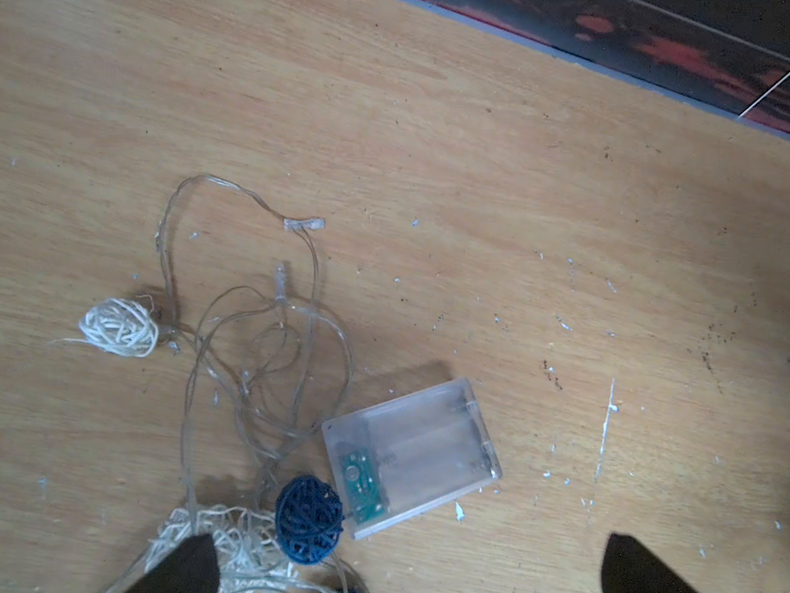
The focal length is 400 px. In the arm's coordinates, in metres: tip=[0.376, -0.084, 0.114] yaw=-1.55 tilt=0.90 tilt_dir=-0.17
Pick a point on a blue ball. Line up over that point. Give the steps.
Blue ball: at (307, 517)
Going straight down, the gripper lands at: (347, 534)
Error right in the image ~ -0.020 m
Error up in the image ~ 0.006 m
Image right, in the arm's axes = (cos(yaw), sin(yaw)) = (cos(-1.55), sin(-1.55)) = (0.021, -1.000)
Image up, in the arm's axes = (-sin(yaw), cos(yaw)) = (1.000, 0.021)
Move = error right * image right + error up * image up = -0.020 * (0.021, -1.000) + 0.006 * (1.000, 0.021) = (0.006, 0.020) m
Target = tip + move = (0.376, -0.084) + (0.006, 0.020) = (0.382, -0.064) m
Distance to move = sqrt(0.006**2 + 0.020**2) = 0.021 m
Lined up before the move (within 0.02 m)? 0.021 >= 0.02, so no
